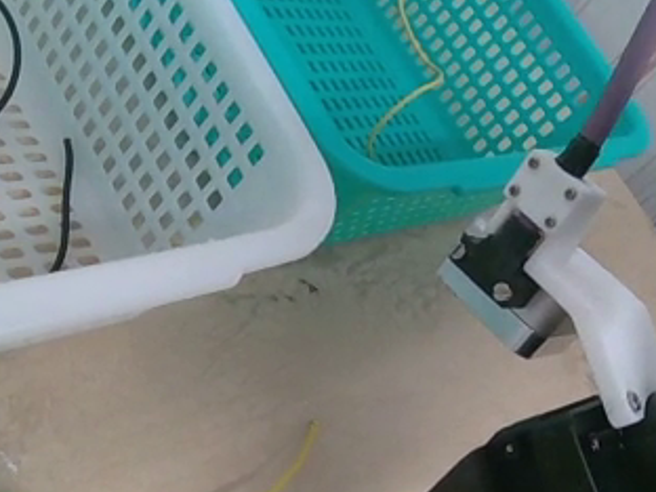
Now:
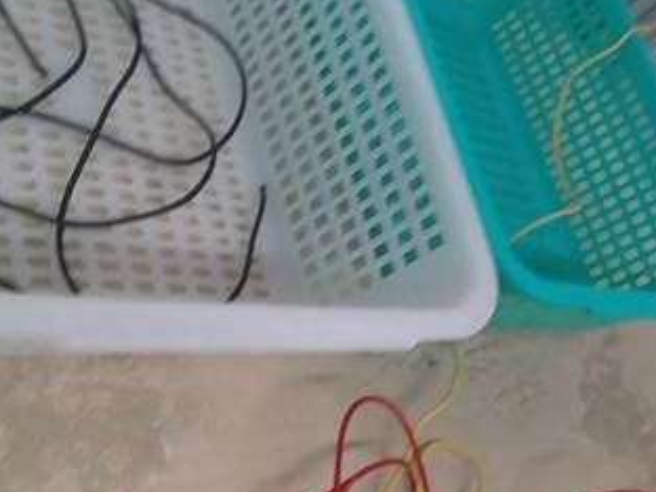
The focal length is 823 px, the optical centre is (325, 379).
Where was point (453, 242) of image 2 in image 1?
[273, 149]
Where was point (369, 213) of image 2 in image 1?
[181, 140]
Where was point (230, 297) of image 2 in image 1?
[46, 274]
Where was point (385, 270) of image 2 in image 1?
[213, 199]
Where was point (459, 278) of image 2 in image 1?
[289, 188]
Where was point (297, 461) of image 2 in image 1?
[176, 435]
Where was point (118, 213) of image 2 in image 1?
out of view
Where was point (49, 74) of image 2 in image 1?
out of view
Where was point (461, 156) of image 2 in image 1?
[265, 48]
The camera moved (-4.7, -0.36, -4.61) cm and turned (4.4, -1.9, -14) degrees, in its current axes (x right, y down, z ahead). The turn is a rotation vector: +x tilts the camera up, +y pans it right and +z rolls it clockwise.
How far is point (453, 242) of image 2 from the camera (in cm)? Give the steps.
In image 1: (273, 149)
Lens distortion: small
With the camera's turn undone = (273, 149) rotated by (-4.4, 1.9, 14) degrees = (349, 213)
Parallax in x = 349 - 453 = -104 px
Pixels from centre = 349 - 325 = 24 px
Depth = (focal length × move right - pixels from centre × move ahead) / parallax = (823 × (-4.7) - 24 × (-4.61)) / (-104) = (-3868.1 - (-110.64)) / (-104) = -3757.46 / (-104) = 36.1 cm
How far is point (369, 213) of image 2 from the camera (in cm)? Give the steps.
In image 1: (181, 140)
Lens distortion: small
With the camera's turn undone = (181, 140) rotated by (-4.4, 1.9, 14) degrees = (264, 184)
Parallax in x = 264 - 369 = -105 px
Pixels from centre = 264 - 325 = -61 px
Depth = (focal length × move right - pixels from centre × move ahead) / parallax = (823 × (-4.7) - (-61) × (-4.61)) / (-105) = (-3868.1 - 281.21) / (-105) = -4149.31 / (-105) = 39.5 cm
